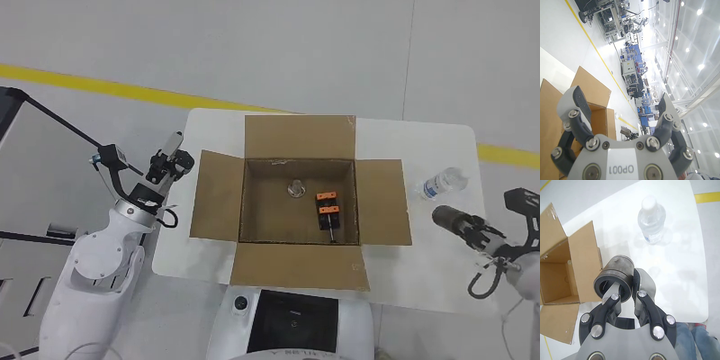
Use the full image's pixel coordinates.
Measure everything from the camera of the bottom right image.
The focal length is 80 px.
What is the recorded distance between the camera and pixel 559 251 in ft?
1.169

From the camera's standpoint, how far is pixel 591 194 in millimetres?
1211

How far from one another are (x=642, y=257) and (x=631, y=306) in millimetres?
226

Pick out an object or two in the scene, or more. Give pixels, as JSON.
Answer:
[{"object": "clear water bottle", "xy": [651, 222]}, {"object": "dark metal cylinder", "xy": [616, 275]}]

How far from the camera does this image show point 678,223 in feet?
0.983

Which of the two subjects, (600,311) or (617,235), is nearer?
(600,311)

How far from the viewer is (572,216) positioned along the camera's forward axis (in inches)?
53.22

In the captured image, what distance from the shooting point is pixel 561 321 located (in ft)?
0.937

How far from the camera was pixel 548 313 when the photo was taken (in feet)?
1.087

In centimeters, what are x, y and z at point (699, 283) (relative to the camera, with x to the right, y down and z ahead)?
(23.6, 4.9, 28.4)

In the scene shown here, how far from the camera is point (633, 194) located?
0.354 metres

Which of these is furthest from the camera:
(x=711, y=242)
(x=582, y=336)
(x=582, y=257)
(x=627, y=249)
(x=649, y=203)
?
(x=711, y=242)

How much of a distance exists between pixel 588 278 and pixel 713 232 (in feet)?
3.516

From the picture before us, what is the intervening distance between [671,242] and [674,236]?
0.022 m

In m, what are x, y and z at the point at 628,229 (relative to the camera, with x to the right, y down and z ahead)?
(-0.006, -0.175, 0.369)

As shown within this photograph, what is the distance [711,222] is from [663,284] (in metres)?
0.893

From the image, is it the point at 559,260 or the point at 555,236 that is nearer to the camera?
the point at 555,236

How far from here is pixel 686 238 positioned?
0.961ft
